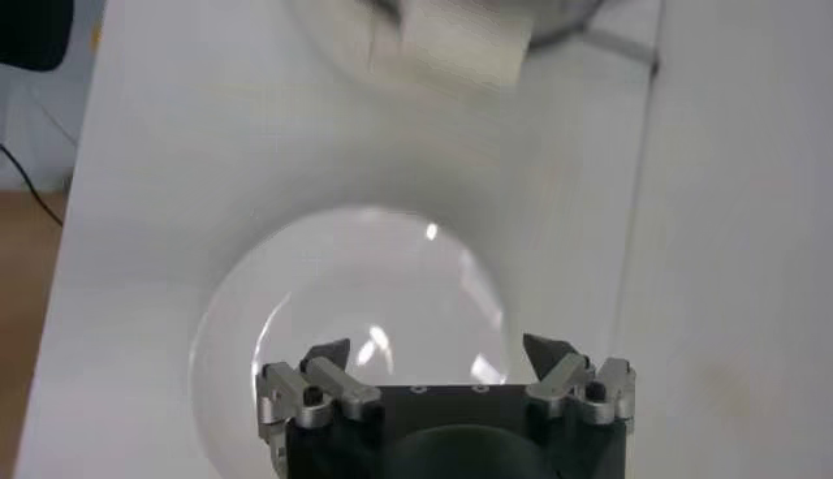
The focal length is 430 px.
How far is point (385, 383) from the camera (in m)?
0.44
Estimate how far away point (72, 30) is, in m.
0.77
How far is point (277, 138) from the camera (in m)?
0.40
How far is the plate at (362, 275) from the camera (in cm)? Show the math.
True size ≈ 29.6 cm
Edge pixels: (190, 386), (481, 268)
Apparent size = √((481 - 190)² + (386 - 268)²) = 314 px
Distance from the camera = focal length × true size / apparent size = 430 × 29.6 / 314 = 40.5 cm
